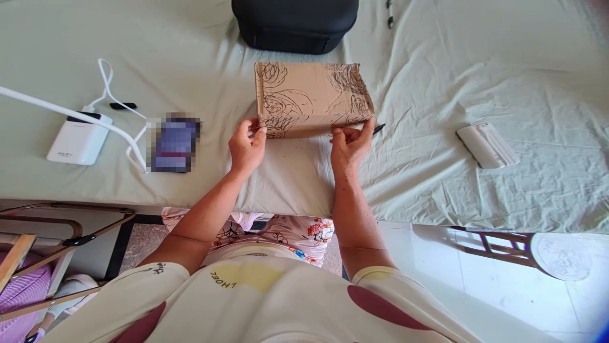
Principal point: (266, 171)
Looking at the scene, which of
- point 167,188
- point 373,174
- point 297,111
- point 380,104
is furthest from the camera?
point 380,104

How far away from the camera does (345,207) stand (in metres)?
0.296

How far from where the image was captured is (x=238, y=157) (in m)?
0.266

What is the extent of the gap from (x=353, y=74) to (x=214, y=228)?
46.5 cm

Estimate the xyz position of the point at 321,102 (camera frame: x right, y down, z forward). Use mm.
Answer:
(96, -160, 260)

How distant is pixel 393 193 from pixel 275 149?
0.309 meters

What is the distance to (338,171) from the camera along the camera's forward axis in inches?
11.39

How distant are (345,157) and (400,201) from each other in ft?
0.733

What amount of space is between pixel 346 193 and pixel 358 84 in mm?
270

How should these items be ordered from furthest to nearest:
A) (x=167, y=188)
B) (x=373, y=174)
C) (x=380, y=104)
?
1. (x=380, y=104)
2. (x=373, y=174)
3. (x=167, y=188)

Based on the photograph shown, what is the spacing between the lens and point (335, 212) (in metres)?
0.319

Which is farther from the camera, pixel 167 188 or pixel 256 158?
pixel 167 188

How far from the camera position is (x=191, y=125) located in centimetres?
36.1

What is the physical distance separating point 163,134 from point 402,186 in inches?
23.01

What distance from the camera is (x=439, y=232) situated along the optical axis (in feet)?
3.335

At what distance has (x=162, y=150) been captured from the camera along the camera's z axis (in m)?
0.353

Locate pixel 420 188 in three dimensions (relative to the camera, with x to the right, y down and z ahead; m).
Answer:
(0.367, 0.051, 0.357)

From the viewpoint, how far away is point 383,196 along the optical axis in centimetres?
34.5

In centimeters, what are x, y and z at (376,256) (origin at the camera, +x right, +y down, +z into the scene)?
(19.4, 19.6, 26.4)

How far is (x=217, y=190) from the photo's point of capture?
0.278 meters

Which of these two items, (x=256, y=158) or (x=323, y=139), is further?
(x=323, y=139)

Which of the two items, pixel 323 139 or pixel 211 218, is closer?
pixel 211 218

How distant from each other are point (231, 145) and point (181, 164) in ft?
0.542
